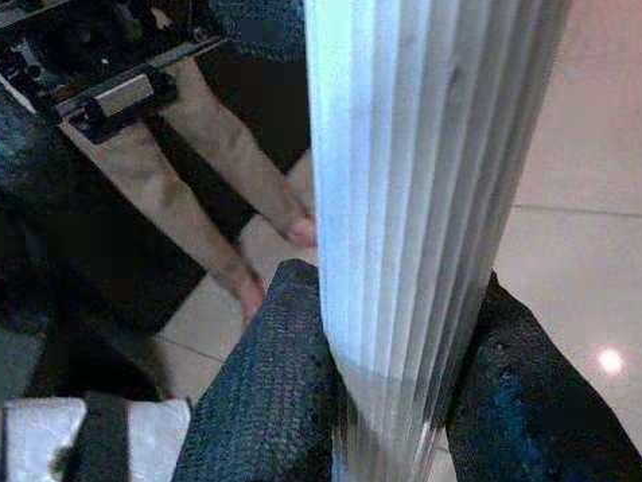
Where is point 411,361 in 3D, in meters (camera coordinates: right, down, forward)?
(0.011, 0.015, 0.068)

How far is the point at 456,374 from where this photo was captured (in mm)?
77

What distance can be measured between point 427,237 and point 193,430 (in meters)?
0.03

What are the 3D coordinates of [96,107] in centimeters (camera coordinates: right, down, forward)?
(-7.0, -4.2, 17.1)

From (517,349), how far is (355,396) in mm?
23

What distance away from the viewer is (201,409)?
0.06 metres

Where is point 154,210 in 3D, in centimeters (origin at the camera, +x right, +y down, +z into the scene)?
(-32.6, -6.0, 107.7)

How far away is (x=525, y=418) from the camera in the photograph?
61mm

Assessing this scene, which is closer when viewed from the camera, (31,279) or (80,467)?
(80,467)

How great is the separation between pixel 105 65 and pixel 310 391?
0.493 ft

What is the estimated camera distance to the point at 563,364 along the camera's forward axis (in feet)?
0.22

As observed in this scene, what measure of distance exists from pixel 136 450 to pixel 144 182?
29.61 inches

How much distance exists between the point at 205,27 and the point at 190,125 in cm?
97.4

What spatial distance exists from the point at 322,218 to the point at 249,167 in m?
1.18

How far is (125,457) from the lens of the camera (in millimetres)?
360

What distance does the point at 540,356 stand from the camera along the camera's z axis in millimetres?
69

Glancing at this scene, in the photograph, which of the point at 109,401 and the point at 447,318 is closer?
the point at 447,318

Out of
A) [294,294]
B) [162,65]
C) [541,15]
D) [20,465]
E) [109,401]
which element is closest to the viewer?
[541,15]

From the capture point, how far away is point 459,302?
0.210 feet

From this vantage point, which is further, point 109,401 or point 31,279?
point 31,279

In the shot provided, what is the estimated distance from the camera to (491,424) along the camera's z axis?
0.07 metres

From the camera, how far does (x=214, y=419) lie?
0.06 meters

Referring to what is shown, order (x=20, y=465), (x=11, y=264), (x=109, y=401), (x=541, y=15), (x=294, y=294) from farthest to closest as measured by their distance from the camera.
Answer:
(x=11, y=264), (x=109, y=401), (x=20, y=465), (x=294, y=294), (x=541, y=15)
